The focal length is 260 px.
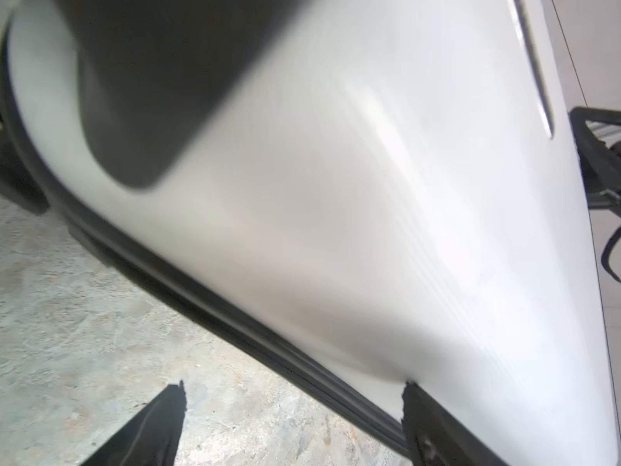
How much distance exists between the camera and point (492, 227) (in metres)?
0.08

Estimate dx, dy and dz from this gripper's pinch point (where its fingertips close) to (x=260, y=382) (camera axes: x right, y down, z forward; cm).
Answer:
(-4.2, 7.9, 15.1)

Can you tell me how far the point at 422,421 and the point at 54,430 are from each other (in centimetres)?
21.8

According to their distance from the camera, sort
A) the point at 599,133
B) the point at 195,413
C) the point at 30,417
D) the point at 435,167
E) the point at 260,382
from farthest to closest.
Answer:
the point at 599,133 → the point at 260,382 → the point at 195,413 → the point at 30,417 → the point at 435,167

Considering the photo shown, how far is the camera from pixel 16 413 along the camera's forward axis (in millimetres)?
141

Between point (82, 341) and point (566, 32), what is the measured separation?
78.3cm

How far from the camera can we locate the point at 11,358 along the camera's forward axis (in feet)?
0.47

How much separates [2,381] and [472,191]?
0.833 ft

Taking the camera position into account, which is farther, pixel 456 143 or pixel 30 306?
pixel 30 306

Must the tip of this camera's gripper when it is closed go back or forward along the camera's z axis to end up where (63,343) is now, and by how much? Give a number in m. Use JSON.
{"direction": "forward", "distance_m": 0.068}

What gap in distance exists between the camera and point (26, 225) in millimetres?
158

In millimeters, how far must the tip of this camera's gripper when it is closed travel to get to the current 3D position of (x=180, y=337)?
154

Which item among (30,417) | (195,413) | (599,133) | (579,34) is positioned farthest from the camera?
(579,34)

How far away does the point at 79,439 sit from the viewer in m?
0.16

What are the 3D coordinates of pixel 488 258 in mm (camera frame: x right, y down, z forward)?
(51, 7, 78)

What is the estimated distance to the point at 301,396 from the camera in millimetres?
267

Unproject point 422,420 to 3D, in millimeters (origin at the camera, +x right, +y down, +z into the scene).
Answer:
(34, 54, 79)

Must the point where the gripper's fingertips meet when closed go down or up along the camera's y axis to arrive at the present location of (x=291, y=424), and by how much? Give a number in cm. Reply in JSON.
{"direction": "down", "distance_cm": 12.7}

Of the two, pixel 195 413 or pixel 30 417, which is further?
pixel 195 413

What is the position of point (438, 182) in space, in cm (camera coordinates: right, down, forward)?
(3.0, -1.1, 6.4)

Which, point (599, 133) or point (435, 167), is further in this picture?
point (599, 133)

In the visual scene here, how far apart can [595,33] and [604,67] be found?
8.4 cm

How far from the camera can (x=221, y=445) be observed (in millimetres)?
211

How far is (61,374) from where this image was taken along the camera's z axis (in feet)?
0.51

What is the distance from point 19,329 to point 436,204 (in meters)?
0.23

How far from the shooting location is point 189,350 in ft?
0.68
